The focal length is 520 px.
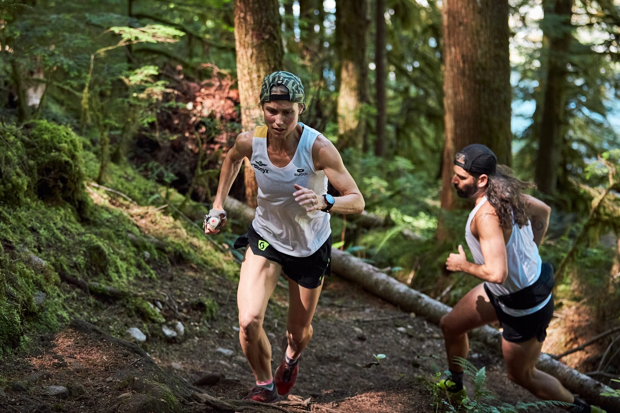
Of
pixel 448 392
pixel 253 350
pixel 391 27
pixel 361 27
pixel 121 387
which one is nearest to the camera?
pixel 121 387

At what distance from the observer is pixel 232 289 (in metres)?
6.88

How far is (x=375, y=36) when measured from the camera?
14945 millimetres

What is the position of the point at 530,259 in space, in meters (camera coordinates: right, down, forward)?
(1.85, 0.44, 4.35)

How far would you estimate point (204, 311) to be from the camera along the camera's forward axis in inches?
234

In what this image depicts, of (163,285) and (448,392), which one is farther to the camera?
(163,285)

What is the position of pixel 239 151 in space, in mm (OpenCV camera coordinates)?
(-570, -444, 4184)

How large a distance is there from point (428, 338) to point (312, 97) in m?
4.31

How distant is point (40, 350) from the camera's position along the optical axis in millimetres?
3760

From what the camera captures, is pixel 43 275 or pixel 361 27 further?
pixel 361 27

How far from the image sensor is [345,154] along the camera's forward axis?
11.0m

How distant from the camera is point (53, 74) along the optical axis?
24.8 feet

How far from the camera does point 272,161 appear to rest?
3.89m

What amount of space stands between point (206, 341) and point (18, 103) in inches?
154

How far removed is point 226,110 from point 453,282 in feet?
14.6

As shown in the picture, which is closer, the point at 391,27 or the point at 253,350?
the point at 253,350

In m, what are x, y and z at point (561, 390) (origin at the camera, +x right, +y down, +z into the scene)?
(2.22, 1.62, 4.58)

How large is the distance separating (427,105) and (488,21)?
9162 millimetres

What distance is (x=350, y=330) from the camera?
6.94 m

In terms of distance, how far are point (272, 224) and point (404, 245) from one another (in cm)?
583

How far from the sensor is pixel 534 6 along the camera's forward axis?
14.5 metres

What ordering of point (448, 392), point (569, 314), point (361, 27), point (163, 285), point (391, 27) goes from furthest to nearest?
point (391, 27)
point (361, 27)
point (569, 314)
point (163, 285)
point (448, 392)

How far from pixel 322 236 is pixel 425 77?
1496 centimetres
